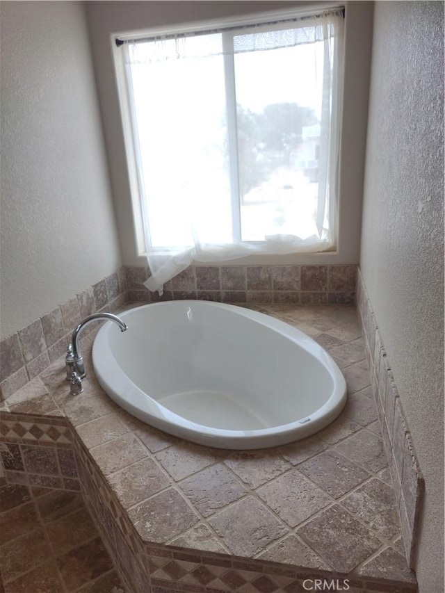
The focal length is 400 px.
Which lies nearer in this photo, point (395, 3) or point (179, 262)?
point (395, 3)

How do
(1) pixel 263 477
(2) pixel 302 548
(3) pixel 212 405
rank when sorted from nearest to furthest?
(2) pixel 302 548 → (1) pixel 263 477 → (3) pixel 212 405

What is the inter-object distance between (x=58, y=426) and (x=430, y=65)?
1713mm

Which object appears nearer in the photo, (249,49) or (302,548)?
(302,548)

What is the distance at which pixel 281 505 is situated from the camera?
116 centimetres

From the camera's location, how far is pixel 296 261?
2.50m

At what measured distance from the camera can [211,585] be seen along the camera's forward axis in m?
1.05

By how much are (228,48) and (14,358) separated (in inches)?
76.5

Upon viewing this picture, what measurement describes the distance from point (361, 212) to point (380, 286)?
0.89 meters

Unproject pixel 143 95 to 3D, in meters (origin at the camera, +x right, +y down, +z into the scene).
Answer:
(-0.47, -1.18, 2.38)

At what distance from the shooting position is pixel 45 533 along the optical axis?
5.33 feet

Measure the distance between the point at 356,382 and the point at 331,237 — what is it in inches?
40.9

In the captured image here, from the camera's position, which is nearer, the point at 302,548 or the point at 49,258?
the point at 302,548

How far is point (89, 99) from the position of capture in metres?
2.30

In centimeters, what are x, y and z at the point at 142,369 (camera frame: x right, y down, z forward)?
(-46, 42, 233)

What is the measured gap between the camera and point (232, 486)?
1229 millimetres

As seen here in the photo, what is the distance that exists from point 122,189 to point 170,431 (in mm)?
1675

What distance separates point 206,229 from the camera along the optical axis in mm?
2537

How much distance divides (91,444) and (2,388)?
0.54m

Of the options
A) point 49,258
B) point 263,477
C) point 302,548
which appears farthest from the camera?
point 49,258

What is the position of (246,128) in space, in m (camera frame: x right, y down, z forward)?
(0.14, -0.97, 2.34)

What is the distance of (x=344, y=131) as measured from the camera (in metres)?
2.20

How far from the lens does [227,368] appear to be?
2406 mm
